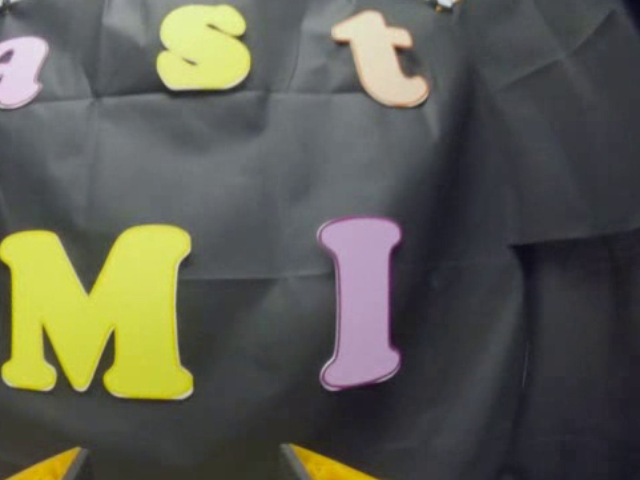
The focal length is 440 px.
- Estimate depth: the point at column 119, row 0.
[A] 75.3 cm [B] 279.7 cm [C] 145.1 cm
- A
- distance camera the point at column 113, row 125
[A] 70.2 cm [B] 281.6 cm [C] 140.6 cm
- A
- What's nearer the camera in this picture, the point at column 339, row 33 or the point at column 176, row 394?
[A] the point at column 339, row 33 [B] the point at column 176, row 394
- B
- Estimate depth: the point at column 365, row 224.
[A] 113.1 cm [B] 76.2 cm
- B
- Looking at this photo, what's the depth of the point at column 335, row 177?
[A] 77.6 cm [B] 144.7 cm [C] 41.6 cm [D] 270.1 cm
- A
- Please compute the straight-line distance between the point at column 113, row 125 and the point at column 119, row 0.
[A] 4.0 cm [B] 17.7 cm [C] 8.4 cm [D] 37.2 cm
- D
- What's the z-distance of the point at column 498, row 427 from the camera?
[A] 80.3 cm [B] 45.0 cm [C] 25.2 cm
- A
